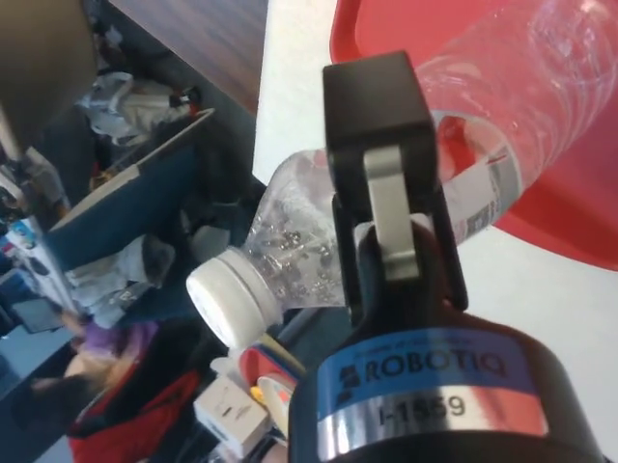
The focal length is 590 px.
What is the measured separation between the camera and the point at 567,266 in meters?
0.426

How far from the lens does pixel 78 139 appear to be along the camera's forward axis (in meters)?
2.326

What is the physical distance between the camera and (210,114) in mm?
2159

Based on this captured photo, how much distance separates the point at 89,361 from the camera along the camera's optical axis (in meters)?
2.472

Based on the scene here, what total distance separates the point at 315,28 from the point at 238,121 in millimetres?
1704

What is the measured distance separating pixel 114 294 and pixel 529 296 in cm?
162.6

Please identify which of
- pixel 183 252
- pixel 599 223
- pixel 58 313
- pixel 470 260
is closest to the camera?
pixel 599 223

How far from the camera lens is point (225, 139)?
2253mm

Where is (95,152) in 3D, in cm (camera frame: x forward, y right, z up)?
(240.8, -87.9, 36.4)

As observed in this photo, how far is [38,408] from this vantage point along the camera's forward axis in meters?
2.443

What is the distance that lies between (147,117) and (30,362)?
9.727 ft

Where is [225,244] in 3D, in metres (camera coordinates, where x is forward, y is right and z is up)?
(2.170, -0.316, -0.009)

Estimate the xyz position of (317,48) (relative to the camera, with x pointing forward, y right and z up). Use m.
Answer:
(0.457, 0.005, 0.150)

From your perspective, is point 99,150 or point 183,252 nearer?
point 183,252

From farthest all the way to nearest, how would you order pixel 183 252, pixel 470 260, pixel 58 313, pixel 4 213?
pixel 58 313
pixel 183 252
pixel 4 213
pixel 470 260

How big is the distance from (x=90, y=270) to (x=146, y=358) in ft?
2.518

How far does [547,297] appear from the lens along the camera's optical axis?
461 mm

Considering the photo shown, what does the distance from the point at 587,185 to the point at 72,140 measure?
224.6 cm

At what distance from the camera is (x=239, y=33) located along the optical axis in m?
0.554

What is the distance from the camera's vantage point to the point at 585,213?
38.1cm

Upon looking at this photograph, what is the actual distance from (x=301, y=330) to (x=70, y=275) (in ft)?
2.595

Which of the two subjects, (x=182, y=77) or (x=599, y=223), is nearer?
(x=599, y=223)

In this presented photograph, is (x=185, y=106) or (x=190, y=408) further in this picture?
(x=190, y=408)
